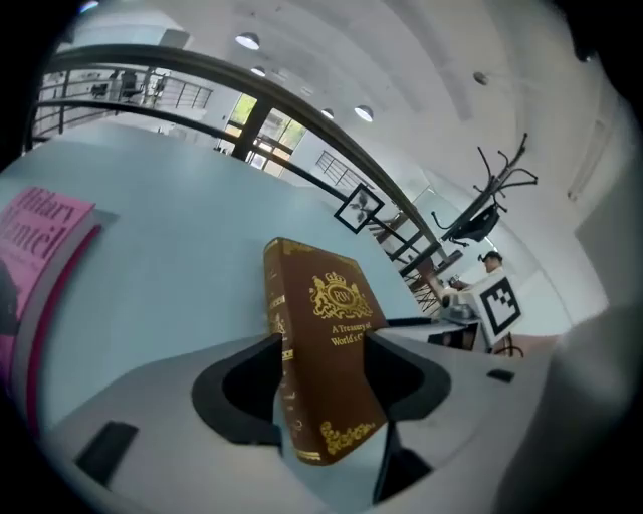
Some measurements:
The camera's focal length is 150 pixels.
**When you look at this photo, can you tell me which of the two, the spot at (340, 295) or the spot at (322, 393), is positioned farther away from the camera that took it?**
the spot at (340, 295)

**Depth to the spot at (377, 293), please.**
approx. 35.4 cm

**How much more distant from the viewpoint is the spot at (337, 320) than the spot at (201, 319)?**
approx. 4.4 cm

